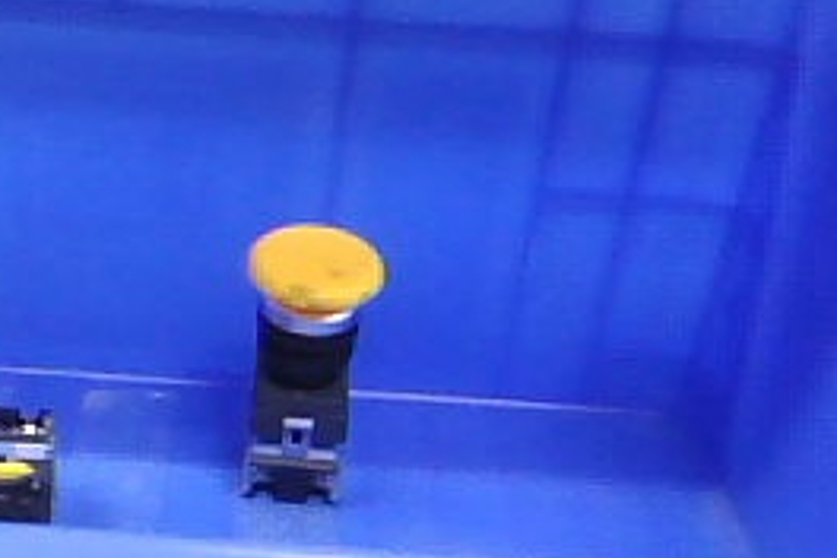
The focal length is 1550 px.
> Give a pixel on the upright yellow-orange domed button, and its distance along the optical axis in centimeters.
(315, 271), 42.0 centimeters
